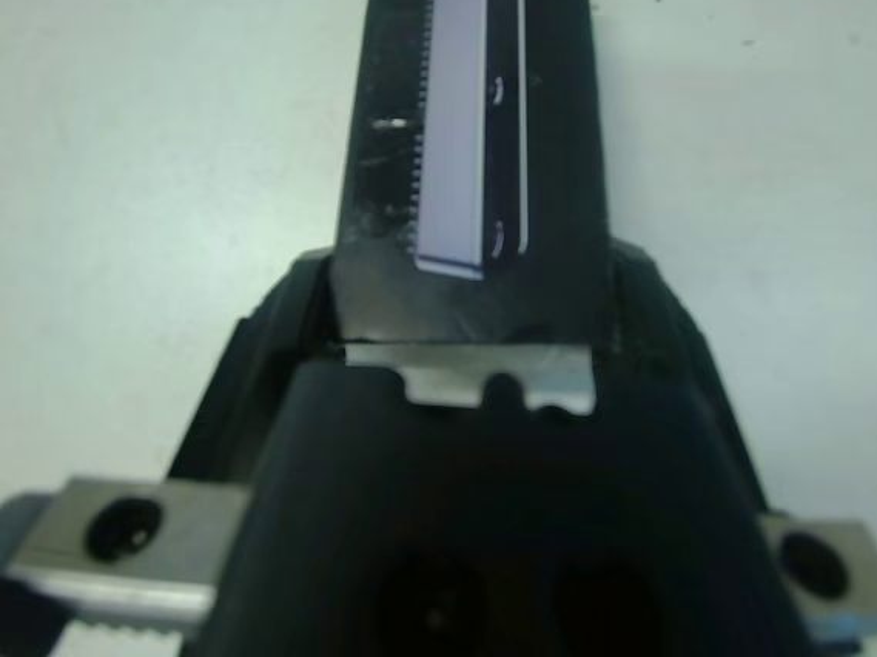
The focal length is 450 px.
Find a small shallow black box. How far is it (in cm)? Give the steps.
Pixel: (473, 239)
Opposite edges: (350, 134), (600, 134)
Apparent span = 600 - 350 = 250 px
Actual span ≈ 5.6 cm
Depth = focal length · actual span / apparent span = 450 · 5.6 / 250 = 10.1 cm
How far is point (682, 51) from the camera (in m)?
0.17
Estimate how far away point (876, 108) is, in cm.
17.0
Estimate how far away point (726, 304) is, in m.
0.16
